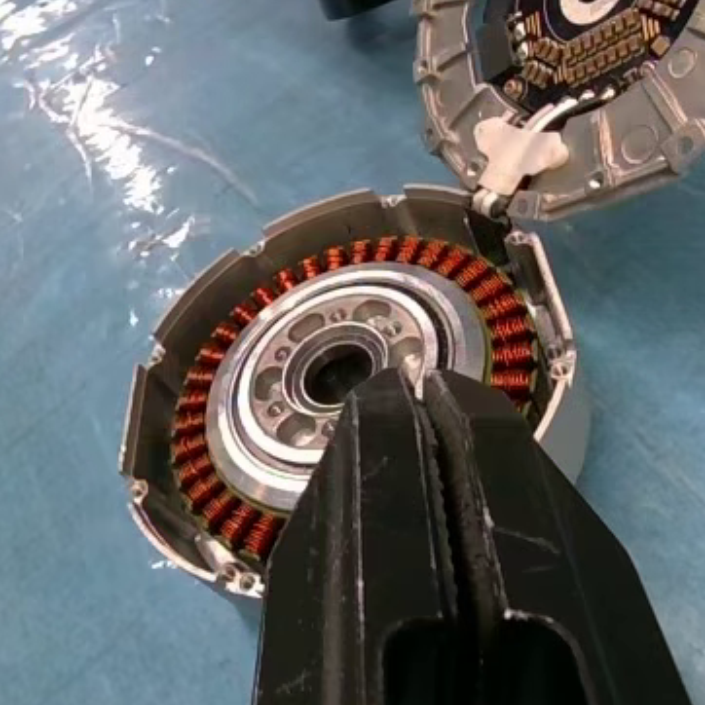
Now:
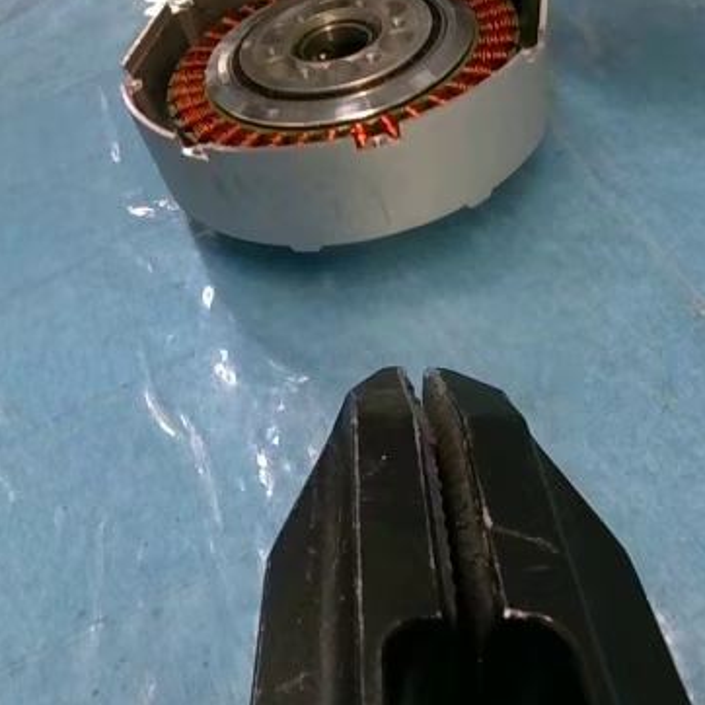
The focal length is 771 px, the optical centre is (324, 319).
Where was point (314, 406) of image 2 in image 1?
out of view
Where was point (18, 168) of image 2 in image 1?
[22, 519]
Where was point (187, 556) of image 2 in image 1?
out of view
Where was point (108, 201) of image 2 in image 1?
[125, 557]
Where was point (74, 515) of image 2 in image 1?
out of view
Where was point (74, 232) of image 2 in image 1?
[97, 602]
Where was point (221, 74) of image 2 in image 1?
[216, 434]
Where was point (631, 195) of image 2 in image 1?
[690, 465]
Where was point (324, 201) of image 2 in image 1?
hidden
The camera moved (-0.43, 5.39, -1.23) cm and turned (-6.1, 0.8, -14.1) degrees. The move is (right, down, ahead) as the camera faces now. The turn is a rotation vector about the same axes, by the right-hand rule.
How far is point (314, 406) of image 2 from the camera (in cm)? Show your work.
Match in image 1: out of view, so can't triangulate
Estimated depth ≈ 14.6 cm
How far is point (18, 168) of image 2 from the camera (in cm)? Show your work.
Match in image 1: (22, 519)
Lens distortion: small
With the camera's turn undone = (22, 519) rotated by (6.1, -0.8, 14.1) degrees = (-15, 356)
Shift in y = 356 - 168 = 188 px
Pixels from centre = 356 - 319 = 37 px
Depth = (focal length · move down - pixels from centre · move ahead) / shift = (771 · 5.39 - 37 · (-1.23)) / 188 = (4155.69 - (-45.51)) / 188 = 4201.2 / 188 = 22.3 cm
